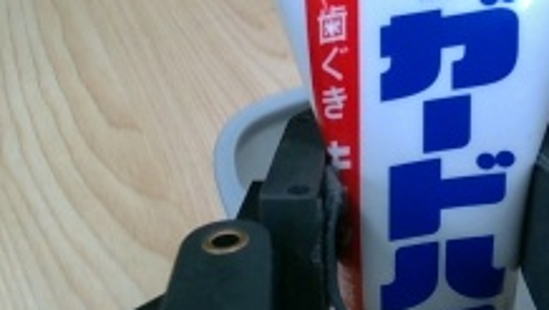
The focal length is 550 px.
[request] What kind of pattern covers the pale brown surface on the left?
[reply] Woodgrain
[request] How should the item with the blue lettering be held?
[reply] Hold it firmly but gently, since squeezing a soft tube too hard could push out its contents.
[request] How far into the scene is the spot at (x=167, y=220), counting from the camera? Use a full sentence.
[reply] The distance from the camera to the spot at (x=167, y=220) is 27.9 centimeters.
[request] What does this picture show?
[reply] A white tube with large blue Japanese lettering and a red stripe is next to black gripper parts, above a pale wood-patterned surface with a grey rounded object behind.
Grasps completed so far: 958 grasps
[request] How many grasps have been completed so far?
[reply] 958 grasps have been completed so far.
